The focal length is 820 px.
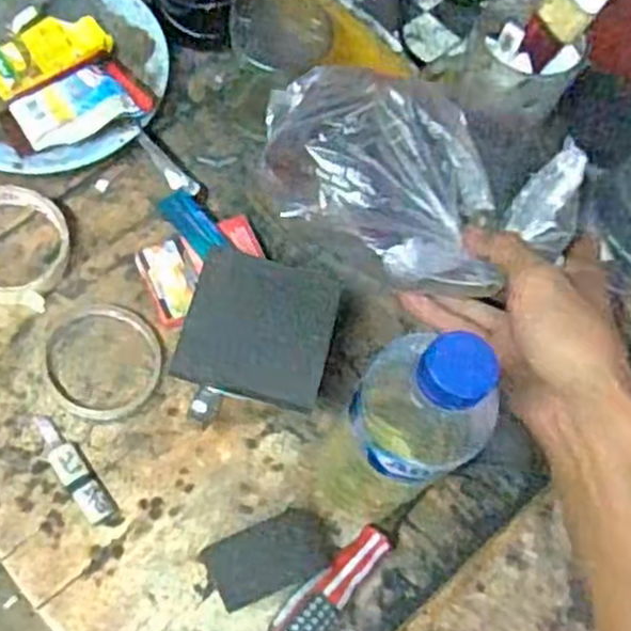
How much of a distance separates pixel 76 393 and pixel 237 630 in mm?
192

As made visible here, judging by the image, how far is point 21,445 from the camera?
0.53 m

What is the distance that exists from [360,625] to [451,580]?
0.07 meters

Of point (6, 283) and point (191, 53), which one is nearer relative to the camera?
point (6, 283)

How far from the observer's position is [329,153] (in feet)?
1.53

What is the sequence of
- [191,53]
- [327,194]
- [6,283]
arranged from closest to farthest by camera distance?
[327,194]
[6,283]
[191,53]

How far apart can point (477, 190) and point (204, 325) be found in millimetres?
182

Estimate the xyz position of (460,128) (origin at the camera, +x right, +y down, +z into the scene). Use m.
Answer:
(0.082, -0.108, 0.491)

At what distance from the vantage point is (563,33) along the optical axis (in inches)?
22.50

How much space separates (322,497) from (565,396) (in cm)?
18.2

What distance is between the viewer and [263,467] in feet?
1.82

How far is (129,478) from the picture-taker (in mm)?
538

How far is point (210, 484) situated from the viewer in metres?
0.54

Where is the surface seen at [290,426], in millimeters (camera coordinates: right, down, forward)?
(-18, 76, 560)

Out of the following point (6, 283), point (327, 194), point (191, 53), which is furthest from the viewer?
point (191, 53)

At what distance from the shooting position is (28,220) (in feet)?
1.95

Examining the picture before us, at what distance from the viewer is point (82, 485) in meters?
0.52

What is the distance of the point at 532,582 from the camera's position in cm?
53.5

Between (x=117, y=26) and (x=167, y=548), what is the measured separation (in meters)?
0.41

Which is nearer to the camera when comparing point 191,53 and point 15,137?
point 15,137

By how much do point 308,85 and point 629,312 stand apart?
28.8 cm

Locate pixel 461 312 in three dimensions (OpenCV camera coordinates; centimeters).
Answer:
(8.4, -0.1, 49.8)
